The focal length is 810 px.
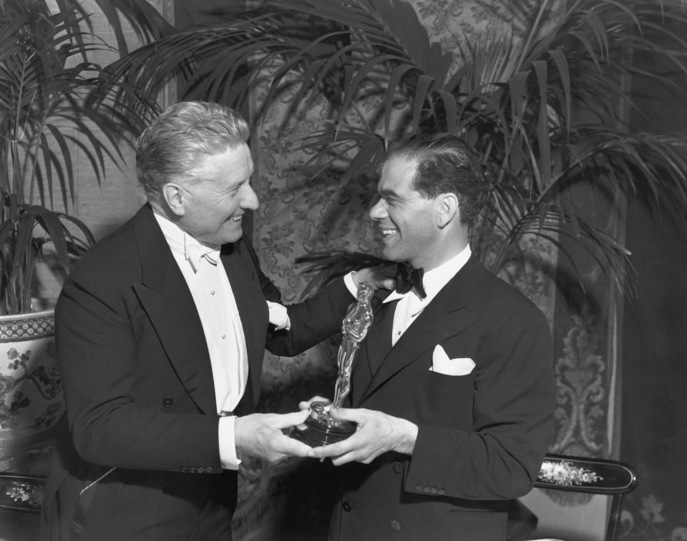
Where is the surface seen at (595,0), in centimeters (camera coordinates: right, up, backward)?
(84, 90, -271)

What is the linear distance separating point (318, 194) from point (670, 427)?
166cm

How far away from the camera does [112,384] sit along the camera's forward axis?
171 cm

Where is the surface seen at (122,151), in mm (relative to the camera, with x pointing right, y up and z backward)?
(-860, 463, -3164)

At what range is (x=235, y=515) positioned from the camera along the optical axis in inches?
132

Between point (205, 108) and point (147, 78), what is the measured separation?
98 cm

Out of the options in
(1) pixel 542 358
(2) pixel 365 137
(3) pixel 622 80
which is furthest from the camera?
(3) pixel 622 80

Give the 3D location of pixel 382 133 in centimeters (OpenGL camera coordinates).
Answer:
(15, 53, -315)

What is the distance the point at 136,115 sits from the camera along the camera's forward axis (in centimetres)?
285

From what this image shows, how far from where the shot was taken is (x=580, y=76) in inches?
112

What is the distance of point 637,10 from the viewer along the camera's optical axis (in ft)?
9.19

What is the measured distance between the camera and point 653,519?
10.9 ft

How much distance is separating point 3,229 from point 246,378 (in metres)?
1.06

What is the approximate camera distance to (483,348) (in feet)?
5.95

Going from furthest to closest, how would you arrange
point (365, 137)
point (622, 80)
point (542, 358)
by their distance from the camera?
point (622, 80) > point (365, 137) > point (542, 358)

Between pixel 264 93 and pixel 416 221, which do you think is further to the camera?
pixel 264 93

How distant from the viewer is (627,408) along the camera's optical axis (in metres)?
3.37

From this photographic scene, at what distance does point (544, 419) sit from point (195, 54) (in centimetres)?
193

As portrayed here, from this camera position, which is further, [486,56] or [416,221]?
[486,56]

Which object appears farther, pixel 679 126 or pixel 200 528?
pixel 679 126

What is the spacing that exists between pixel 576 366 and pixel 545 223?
74 centimetres

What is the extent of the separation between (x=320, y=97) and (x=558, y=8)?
3.08 ft

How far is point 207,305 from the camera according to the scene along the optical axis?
1.97 m
